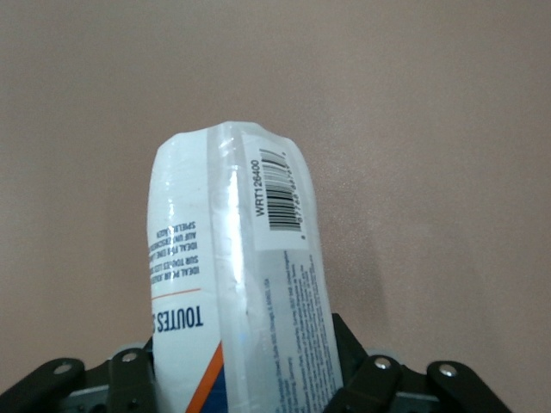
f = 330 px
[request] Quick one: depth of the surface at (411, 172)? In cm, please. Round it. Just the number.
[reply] 18
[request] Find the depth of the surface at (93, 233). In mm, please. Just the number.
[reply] 197
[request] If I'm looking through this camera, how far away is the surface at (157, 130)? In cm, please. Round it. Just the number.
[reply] 21
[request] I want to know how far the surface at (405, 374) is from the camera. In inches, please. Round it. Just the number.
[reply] 4
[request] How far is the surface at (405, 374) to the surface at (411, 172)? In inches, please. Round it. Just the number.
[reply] 4
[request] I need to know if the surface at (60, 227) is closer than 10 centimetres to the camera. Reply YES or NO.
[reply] NO
